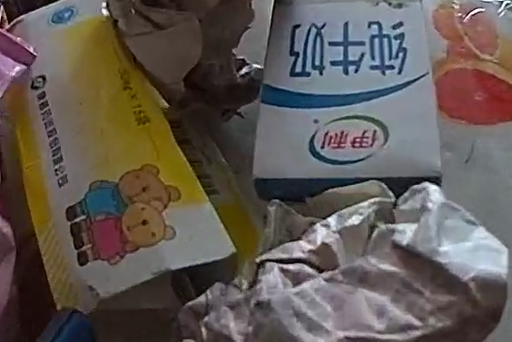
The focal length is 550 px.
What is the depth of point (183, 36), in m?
0.156
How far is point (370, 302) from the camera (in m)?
0.086
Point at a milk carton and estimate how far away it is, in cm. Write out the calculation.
Location: (349, 100)
Edges: (265, 74), (428, 62)
Size in pixels = √((428 - 265)² + (74 - 62)²) = 163 px
True size ≈ 4.9 cm
Depth = focal length × true size / size in pixels = 550 × 4.9 / 163 = 16.5 cm
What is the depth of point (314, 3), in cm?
18.0
